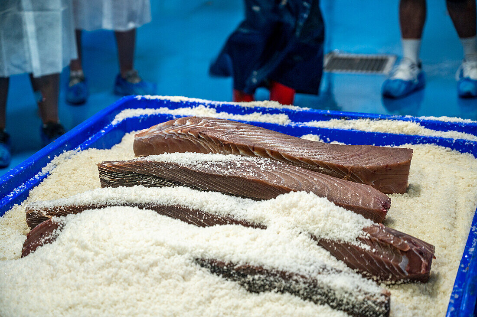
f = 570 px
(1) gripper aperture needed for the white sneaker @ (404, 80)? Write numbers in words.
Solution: twelve centimetres
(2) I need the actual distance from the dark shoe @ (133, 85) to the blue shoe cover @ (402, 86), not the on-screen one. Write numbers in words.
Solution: one hundred twelve centimetres
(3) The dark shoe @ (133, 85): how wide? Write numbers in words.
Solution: ten centimetres
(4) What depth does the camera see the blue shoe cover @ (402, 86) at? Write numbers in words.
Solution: two hundred twenty-seven centimetres
